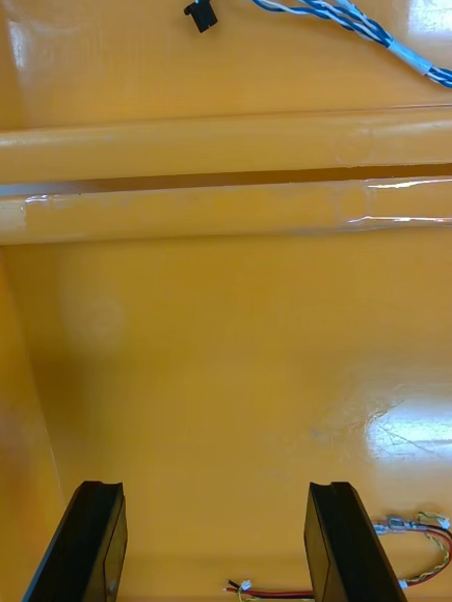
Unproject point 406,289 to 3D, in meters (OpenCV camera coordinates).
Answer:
(0.089, -0.006, 0.203)

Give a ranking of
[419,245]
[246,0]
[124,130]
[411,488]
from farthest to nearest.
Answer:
[411,488] → [419,245] → [246,0] → [124,130]

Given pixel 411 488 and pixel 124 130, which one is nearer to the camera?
pixel 124 130

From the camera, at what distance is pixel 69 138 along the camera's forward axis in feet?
0.392

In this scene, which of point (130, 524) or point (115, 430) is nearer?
point (115, 430)

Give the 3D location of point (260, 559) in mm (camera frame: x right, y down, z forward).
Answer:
(23, 171, 271)

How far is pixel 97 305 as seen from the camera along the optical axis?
20.8 cm

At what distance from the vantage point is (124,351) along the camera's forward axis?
0.217 metres

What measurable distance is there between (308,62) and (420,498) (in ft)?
0.819

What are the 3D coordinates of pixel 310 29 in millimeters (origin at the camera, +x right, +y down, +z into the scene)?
(34, -110, 164)

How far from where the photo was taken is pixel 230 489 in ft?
0.821

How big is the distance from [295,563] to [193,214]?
0.828 ft

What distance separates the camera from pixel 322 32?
16.4cm

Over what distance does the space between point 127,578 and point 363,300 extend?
24.5 cm

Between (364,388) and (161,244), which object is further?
(364,388)

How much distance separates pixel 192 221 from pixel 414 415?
0.176m

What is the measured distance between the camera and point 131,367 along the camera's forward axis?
22.1 cm

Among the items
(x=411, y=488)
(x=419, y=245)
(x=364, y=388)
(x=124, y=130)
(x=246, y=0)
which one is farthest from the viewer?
(x=411, y=488)

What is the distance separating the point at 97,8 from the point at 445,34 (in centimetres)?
14.1

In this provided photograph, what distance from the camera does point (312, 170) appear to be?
127 millimetres

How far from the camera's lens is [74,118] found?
0.177 metres

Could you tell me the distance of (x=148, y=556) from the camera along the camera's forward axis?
0.271 meters

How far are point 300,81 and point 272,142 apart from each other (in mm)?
71
